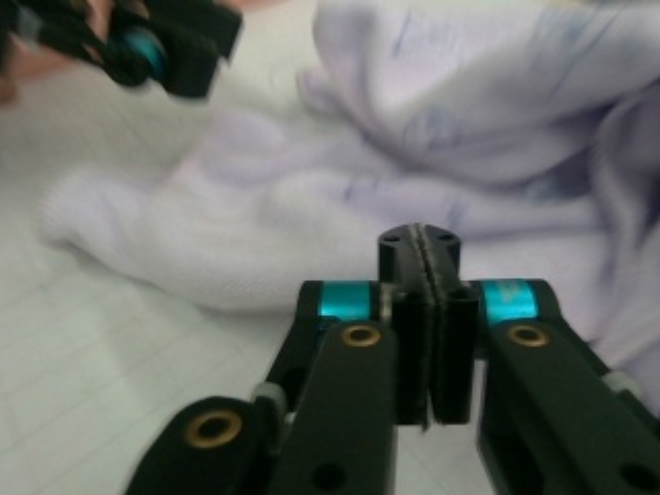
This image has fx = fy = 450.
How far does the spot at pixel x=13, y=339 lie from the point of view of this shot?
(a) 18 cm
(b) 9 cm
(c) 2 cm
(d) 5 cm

a

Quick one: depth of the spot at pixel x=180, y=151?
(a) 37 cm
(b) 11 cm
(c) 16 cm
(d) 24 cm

d

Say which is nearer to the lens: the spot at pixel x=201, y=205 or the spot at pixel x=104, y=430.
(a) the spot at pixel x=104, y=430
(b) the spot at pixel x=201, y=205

a

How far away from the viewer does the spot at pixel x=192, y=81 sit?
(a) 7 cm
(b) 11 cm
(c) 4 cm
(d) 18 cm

d

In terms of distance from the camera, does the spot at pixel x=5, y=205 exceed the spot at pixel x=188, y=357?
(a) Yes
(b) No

a

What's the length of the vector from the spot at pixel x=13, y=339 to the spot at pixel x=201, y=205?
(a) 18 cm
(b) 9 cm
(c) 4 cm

b

